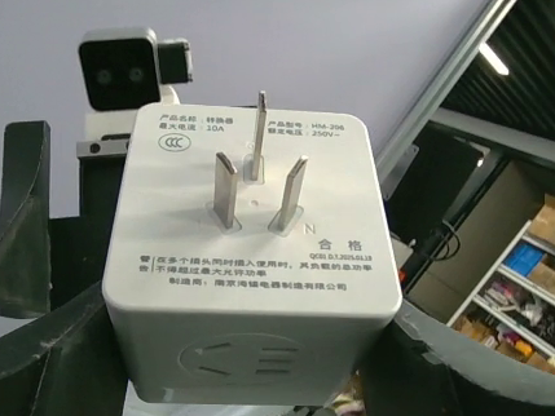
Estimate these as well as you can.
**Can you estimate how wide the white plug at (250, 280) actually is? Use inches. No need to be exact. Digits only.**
2

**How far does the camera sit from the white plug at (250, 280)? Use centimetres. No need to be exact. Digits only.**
10

